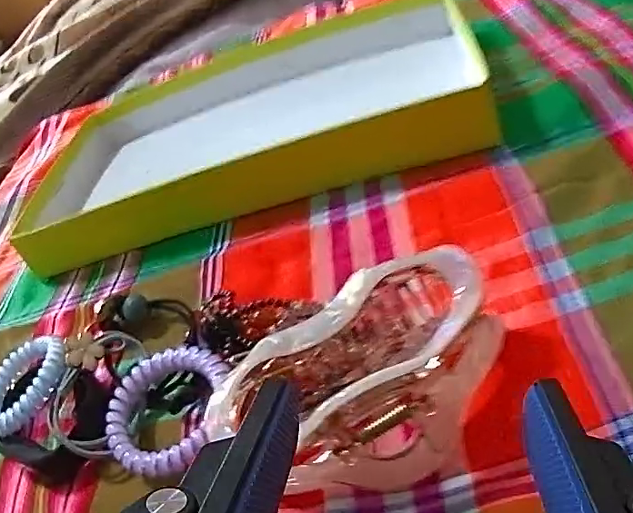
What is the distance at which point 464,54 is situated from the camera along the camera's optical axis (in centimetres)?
31.2

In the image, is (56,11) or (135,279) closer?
(135,279)

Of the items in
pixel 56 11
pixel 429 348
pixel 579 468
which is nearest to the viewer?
pixel 579 468

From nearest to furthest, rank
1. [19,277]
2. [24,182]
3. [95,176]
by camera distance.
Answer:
1. [19,277]
2. [95,176]
3. [24,182]

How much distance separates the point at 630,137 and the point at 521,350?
4.64 inches

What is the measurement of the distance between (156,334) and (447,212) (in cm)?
13.4

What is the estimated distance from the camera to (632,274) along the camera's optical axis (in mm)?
168

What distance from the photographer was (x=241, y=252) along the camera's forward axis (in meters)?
0.250

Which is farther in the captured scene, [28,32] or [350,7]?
[28,32]

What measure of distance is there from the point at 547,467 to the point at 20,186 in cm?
46.0

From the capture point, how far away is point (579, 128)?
22.8 centimetres

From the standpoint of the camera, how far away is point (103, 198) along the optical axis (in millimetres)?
353

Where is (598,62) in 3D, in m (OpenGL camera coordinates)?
(0.148, 0.106, -0.260)

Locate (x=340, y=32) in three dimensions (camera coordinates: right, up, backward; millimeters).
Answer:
(13, 149, -353)

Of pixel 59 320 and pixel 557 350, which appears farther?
pixel 59 320

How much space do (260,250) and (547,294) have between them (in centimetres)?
12.5

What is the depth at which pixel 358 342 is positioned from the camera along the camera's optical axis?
0.172 metres

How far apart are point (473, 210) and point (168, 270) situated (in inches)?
5.64

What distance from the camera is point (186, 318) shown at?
22.9cm

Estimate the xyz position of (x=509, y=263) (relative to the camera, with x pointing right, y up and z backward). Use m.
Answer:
(0.069, -0.003, -0.192)

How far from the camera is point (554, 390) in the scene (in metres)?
0.103

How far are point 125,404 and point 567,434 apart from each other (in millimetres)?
158

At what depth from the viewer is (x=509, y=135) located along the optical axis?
24.4 cm
